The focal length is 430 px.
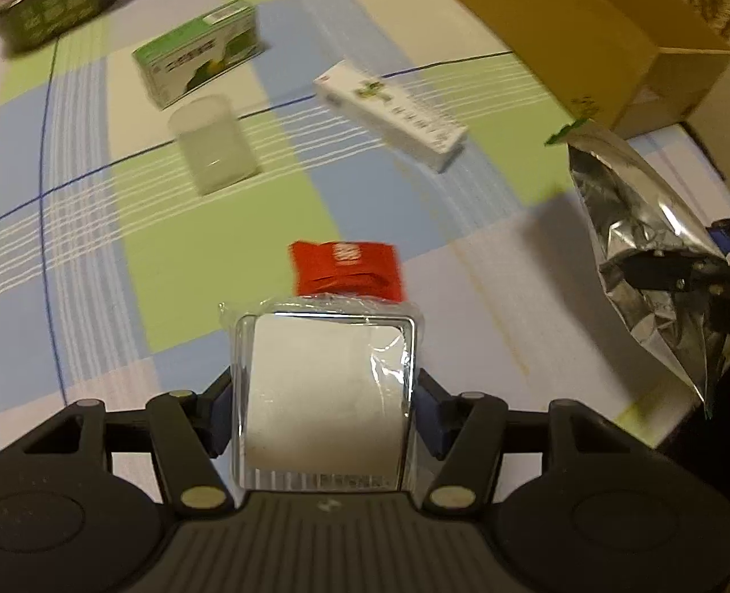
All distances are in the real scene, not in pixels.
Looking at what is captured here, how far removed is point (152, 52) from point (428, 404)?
13.30 inches

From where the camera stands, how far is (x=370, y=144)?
1.071ft

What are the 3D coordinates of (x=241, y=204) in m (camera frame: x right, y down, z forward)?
(-0.089, -0.067, 0.295)

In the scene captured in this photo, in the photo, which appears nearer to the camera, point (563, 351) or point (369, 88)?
point (563, 351)

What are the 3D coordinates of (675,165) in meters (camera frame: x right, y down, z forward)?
(0.351, -0.137, 0.365)

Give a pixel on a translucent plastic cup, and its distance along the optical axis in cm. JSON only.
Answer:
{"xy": [216, 152], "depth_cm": 31.0}

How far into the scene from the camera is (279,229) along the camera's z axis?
291 millimetres

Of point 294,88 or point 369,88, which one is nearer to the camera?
point 369,88

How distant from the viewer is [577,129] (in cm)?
19.8

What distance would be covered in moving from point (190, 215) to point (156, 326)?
86 mm

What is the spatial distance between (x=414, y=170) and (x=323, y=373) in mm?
228

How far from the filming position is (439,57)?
0.378 metres

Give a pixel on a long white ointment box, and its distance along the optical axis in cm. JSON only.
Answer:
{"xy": [390, 115], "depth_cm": 30.7}

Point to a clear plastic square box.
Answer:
(324,394)

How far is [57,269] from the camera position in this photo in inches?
10.22

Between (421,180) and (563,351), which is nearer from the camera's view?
(563,351)

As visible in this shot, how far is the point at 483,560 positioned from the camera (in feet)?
0.161

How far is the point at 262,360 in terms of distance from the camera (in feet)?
0.441

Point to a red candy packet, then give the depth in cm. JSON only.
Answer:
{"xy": [347, 269], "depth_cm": 26.4}

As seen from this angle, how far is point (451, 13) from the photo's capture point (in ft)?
1.359

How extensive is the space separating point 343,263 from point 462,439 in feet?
0.628

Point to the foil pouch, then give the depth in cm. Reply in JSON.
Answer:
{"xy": [641, 246], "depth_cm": 18.5}

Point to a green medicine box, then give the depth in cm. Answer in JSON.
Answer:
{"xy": [198, 57], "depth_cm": 30.7}
